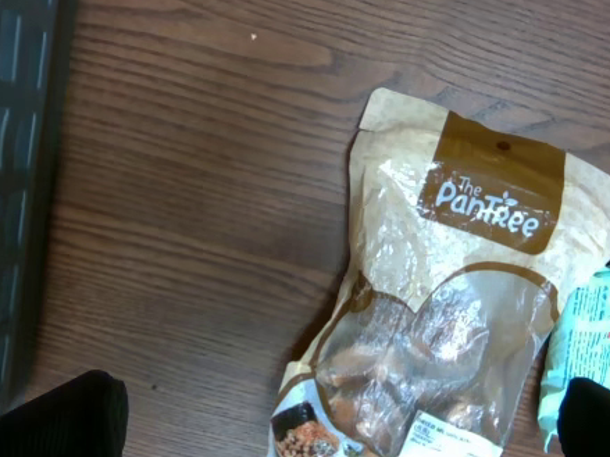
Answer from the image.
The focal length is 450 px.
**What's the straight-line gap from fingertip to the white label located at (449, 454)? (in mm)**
185

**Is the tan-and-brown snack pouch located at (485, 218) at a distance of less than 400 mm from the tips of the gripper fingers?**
yep

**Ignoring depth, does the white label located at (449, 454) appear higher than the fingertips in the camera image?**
nope

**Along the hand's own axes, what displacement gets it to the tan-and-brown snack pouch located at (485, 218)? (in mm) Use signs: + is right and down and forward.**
(77, 21, 142)

